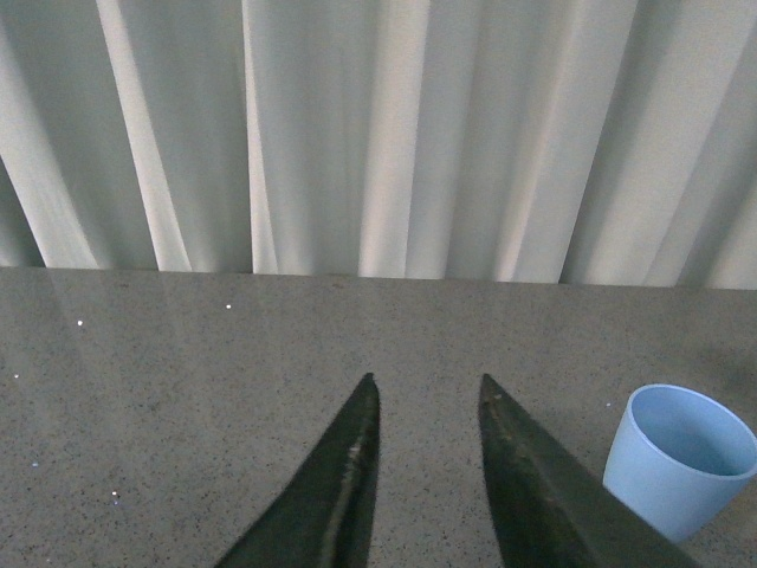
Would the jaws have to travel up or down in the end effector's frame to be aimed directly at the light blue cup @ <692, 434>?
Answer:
down
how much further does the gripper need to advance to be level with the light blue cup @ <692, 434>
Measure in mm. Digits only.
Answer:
161
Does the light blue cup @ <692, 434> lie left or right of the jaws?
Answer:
right
